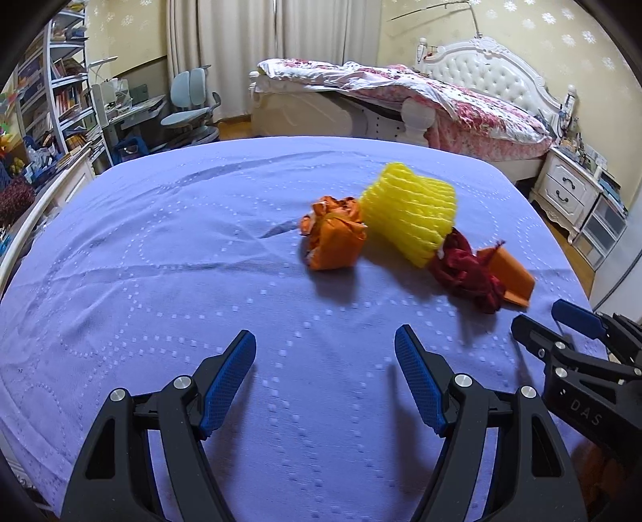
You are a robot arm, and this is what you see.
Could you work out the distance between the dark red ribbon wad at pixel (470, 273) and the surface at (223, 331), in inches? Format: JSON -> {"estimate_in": 6.1}
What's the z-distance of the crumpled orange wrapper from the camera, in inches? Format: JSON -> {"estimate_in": 5.6}
